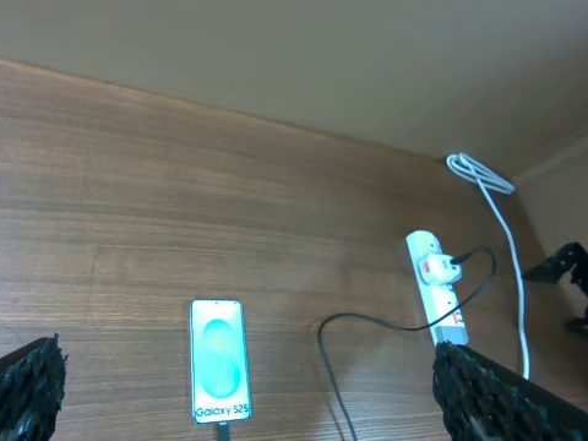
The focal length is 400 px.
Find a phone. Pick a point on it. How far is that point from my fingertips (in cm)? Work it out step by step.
Where the fingertips would meet: at (253, 361), depth ≈ 9.5 cm
Phone: at (219, 353), depth ≈ 49.3 cm
Forward = object depth - fingertip depth = 49.3 - 9.5 = 39.8 cm
Right of the fingertips ≈ -4.5 cm
Down from the fingertips ≈ 13.1 cm
Distance = √(forward² + right² + down²) = √(39.8² + (-4.5)² + 13.1²) = 42.1 cm
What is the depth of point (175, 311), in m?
0.50
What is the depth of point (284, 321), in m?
0.56
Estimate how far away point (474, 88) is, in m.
0.71
